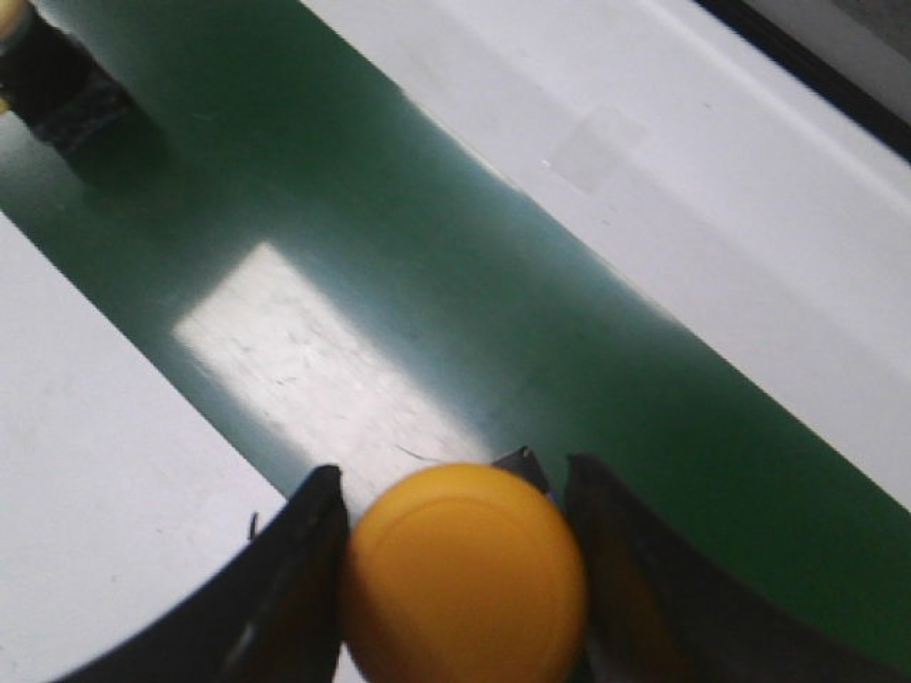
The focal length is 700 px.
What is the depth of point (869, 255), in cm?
34.4
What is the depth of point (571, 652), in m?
0.096
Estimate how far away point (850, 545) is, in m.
0.247
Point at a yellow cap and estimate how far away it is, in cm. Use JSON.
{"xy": [463, 576], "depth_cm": 9.9}
